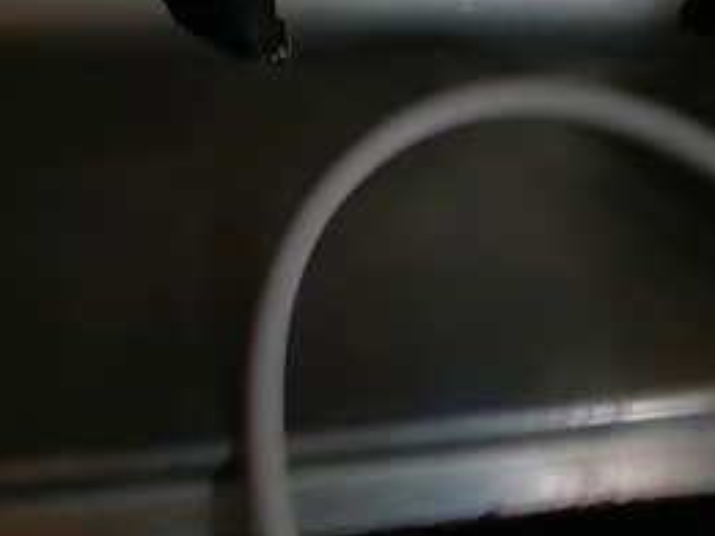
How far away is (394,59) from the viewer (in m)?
0.41

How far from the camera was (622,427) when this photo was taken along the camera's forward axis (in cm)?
32.7

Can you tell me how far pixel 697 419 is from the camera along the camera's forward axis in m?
0.33

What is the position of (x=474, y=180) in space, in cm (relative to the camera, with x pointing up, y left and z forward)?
(3.0, -3.8, 36.1)

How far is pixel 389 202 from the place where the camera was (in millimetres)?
352

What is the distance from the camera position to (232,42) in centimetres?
9.5

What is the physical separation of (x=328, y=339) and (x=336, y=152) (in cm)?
7.7

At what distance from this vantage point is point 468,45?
420mm

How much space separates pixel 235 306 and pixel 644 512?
0.465ft

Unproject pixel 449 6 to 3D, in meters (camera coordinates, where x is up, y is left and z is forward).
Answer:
(0.102, -0.035, 0.419)

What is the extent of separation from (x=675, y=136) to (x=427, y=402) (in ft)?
0.41

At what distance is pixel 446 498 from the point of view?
1.053ft

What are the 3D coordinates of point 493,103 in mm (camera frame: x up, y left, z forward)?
(55, -44, 356)

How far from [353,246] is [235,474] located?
0.264 feet

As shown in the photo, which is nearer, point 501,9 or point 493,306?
point 493,306

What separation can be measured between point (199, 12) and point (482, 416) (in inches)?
9.51

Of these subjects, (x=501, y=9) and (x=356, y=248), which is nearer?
(x=356, y=248)

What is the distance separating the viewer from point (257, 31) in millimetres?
95

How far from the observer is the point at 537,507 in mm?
329

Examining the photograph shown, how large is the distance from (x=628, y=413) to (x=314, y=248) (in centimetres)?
10.7
